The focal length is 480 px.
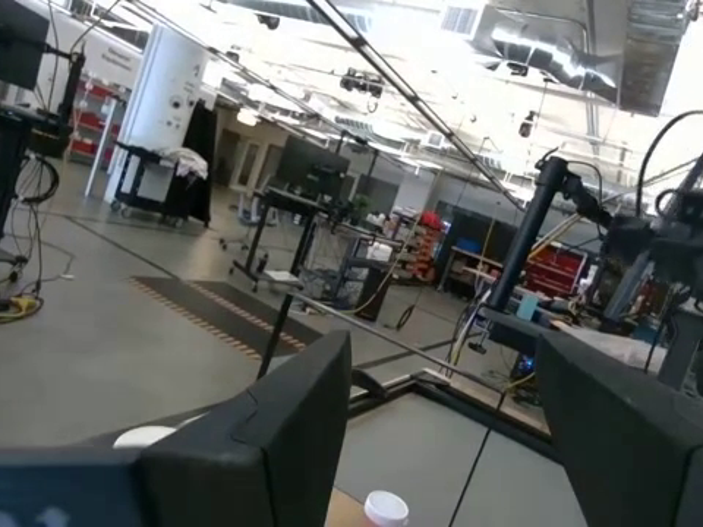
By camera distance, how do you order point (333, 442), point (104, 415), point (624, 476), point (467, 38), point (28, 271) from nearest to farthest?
point (624, 476) < point (333, 442) < point (104, 415) < point (28, 271) < point (467, 38)

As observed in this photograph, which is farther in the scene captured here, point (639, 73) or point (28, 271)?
point (639, 73)

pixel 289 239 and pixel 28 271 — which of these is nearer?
pixel 28 271

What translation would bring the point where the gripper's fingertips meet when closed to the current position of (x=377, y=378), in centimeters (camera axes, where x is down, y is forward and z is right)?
(13.0, 51.1, 1.3)

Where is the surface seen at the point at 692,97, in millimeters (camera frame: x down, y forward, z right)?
(-1181, 3098, 2408)

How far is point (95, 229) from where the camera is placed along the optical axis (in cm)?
303.5

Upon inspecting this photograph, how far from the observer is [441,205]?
4253 mm

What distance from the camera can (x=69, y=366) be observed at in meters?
1.777

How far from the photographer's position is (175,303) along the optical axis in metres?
2.429

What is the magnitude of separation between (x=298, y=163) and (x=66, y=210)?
145.8 cm

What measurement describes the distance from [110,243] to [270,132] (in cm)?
189.9

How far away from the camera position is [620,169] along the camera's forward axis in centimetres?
392.3

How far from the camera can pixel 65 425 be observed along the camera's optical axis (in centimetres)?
150.1

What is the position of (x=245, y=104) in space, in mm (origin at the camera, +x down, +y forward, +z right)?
(-1474, 4529, -968)

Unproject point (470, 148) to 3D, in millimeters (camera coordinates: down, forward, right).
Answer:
(-1035, 4185, 1080)

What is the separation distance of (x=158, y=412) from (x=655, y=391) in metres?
1.802

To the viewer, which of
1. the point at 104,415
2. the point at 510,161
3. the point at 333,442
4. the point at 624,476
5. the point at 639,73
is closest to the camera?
the point at 624,476

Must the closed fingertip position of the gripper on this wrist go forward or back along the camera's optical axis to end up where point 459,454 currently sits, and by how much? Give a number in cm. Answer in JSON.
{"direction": "forward", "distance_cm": 40.5}

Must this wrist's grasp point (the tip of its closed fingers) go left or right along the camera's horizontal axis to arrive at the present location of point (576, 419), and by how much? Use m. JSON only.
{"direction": "right", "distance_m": 0.019}

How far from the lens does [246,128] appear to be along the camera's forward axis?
14.311 feet

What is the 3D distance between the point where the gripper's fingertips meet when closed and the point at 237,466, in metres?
0.064

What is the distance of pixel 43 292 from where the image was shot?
2.209 meters

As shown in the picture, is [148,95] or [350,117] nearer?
[148,95]

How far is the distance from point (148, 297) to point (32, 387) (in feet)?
2.710

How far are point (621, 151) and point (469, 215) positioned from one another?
1445mm

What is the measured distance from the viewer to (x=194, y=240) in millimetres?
3439

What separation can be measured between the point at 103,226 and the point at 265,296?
3.685 ft
